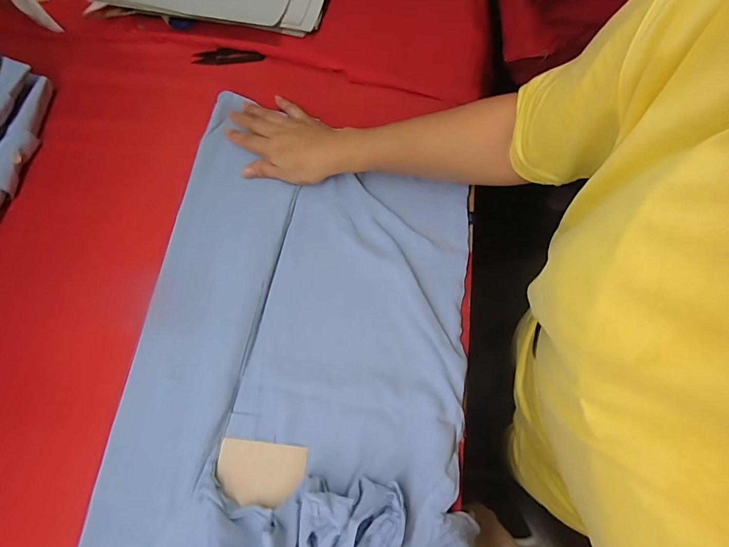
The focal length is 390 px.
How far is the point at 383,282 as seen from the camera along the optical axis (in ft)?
1.41

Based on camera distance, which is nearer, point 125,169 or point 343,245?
point 343,245

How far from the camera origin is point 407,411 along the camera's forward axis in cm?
39.6

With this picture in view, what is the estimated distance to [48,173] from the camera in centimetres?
51.0

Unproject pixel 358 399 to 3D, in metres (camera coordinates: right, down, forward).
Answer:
(-0.007, 0.131, 0.403)

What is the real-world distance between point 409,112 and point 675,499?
0.47 meters

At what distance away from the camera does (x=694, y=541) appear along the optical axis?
6.44 inches

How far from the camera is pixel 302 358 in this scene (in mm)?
408

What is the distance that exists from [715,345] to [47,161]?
68.9cm

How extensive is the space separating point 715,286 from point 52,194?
0.65 m

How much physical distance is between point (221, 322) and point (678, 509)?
1.291 ft

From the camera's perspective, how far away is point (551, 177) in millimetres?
334

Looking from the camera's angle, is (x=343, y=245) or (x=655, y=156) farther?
(x=343, y=245)

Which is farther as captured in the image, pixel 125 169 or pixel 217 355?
pixel 125 169

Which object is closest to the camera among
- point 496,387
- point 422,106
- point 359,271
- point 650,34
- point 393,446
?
point 650,34

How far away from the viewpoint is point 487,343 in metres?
1.17

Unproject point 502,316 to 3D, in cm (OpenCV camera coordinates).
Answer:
(41.2, 13.0, 116.2)

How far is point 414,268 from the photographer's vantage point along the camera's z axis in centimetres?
43.7

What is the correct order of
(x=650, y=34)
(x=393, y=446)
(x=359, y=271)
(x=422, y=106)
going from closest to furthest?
(x=650, y=34)
(x=393, y=446)
(x=359, y=271)
(x=422, y=106)

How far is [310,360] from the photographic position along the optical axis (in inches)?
16.05

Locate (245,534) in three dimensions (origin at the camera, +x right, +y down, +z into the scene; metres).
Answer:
(-0.108, 0.237, 0.352)

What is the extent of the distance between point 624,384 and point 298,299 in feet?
1.00

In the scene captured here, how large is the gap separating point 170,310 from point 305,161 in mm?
223
